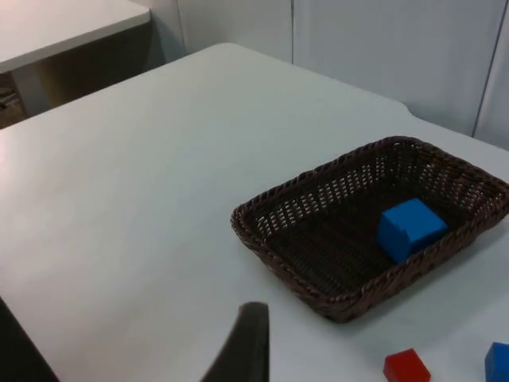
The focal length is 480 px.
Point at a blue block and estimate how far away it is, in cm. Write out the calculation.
Location: (409, 229)
Edges: (380, 245), (433, 211)
Span in pixels = sqrt((433 - 380)^2 + (245 - 211)^2) = 63 px
Real span: about 7.0 cm
Depth = focal length * real span / span in pixels = 480 * 7.0 / 63 = 53.3 cm
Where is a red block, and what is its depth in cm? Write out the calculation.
Location: (406, 367)
Edges: (384, 365), (424, 365)
Span in pixels = 424 - 384 = 40 px
Real span: about 3.5 cm
Depth = focal length * real span / span in pixels = 480 * 3.5 / 40 = 42.0 cm
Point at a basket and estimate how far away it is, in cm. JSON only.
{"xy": [318, 239], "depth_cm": 59.4}
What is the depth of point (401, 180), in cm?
66.6
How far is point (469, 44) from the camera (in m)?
0.731
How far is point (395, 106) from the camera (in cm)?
86.3
